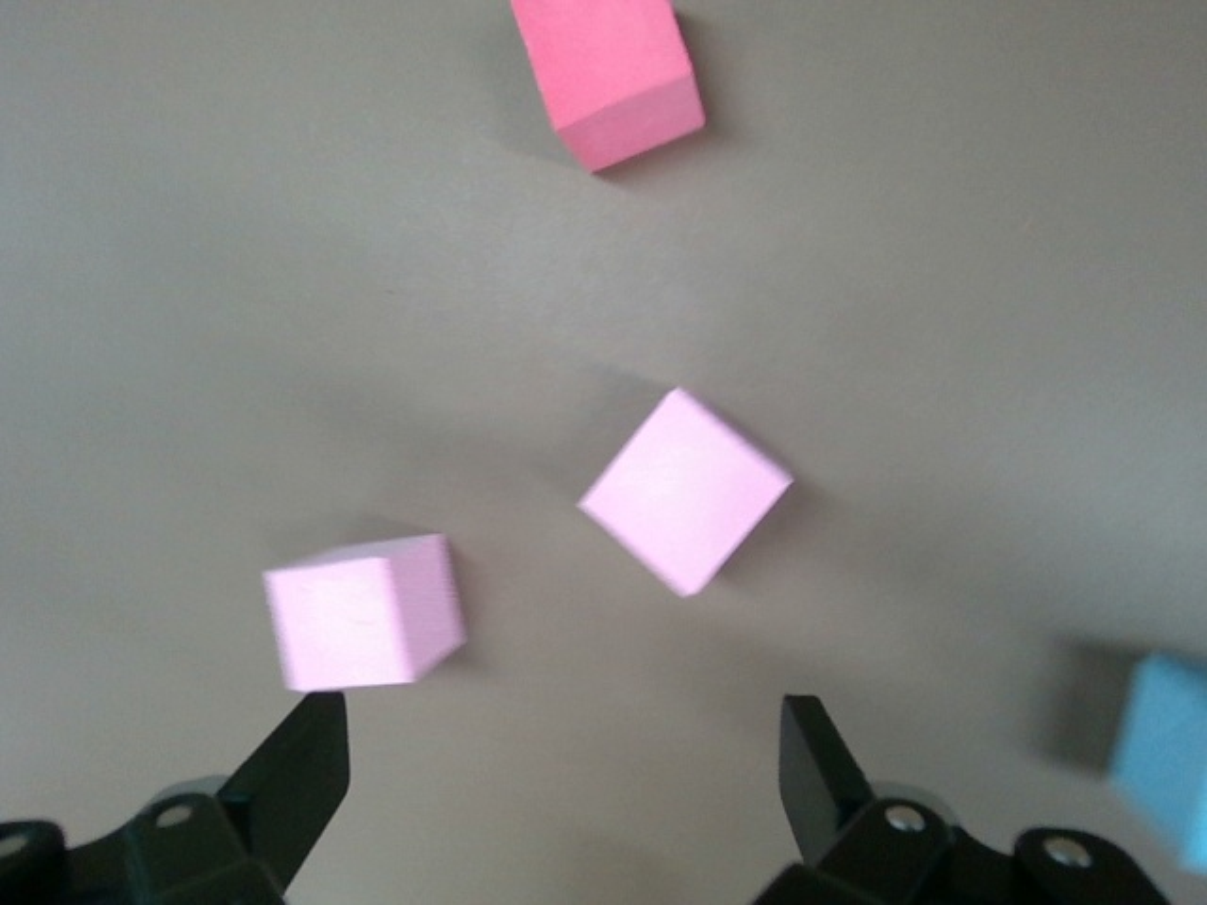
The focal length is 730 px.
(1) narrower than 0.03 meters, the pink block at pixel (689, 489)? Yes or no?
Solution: no
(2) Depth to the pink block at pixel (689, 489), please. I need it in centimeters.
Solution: about 29.6 centimeters
